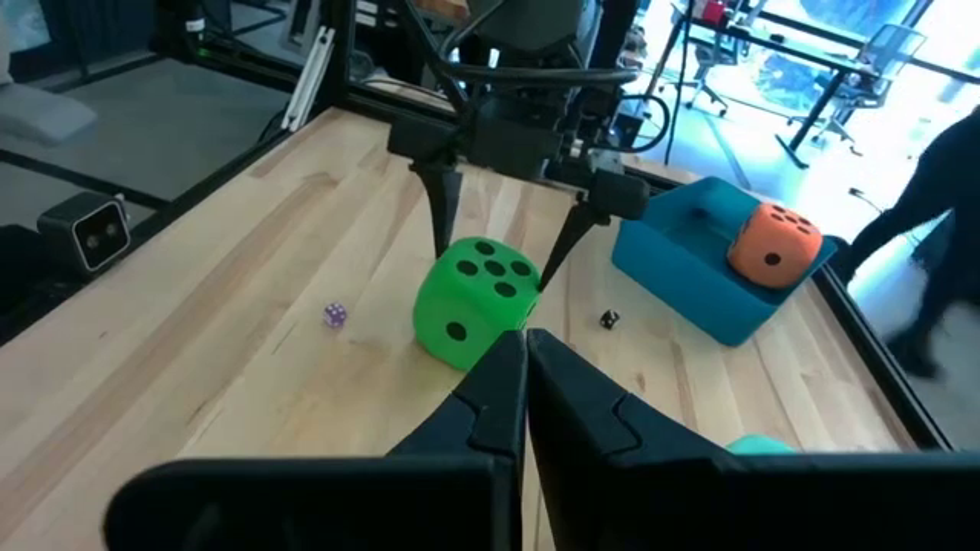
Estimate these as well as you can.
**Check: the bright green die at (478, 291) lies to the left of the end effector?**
Yes

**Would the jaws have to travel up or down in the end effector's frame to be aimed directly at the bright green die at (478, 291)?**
It's down in the gripper's frame.

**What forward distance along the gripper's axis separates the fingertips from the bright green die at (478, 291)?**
Around 231 millimetres forward.

